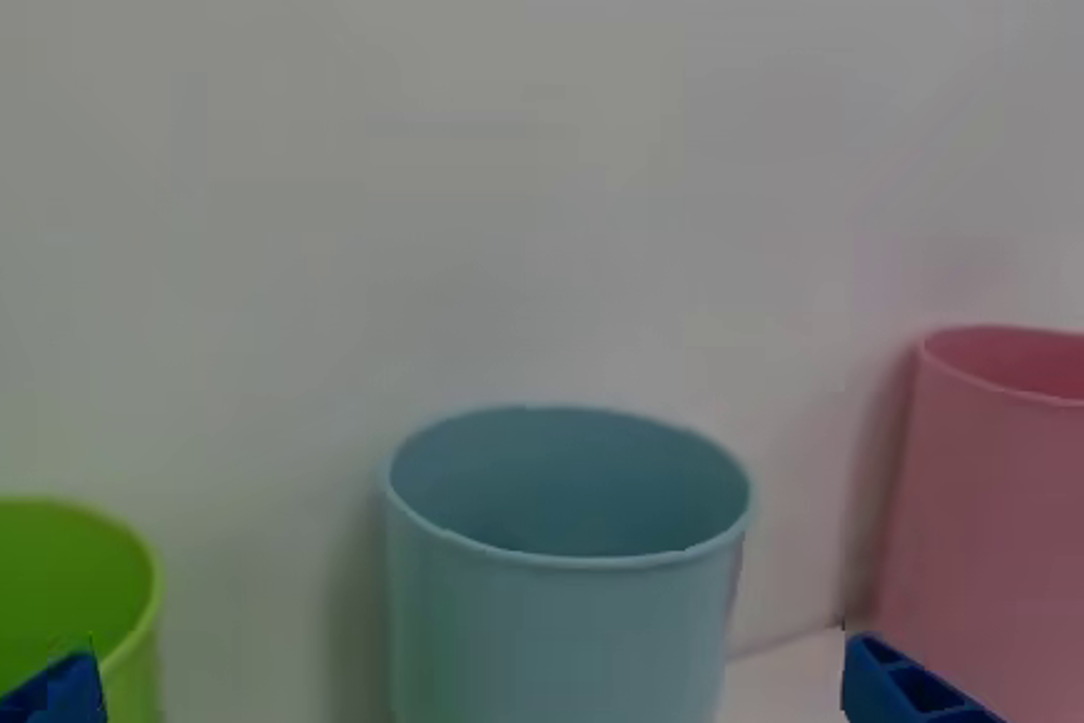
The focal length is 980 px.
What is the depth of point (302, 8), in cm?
41.3
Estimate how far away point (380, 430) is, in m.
0.493
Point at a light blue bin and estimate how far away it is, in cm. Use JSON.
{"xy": [559, 627], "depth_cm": 37.5}
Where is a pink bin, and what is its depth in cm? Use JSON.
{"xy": [983, 559], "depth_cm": 59.6}
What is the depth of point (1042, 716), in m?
0.616
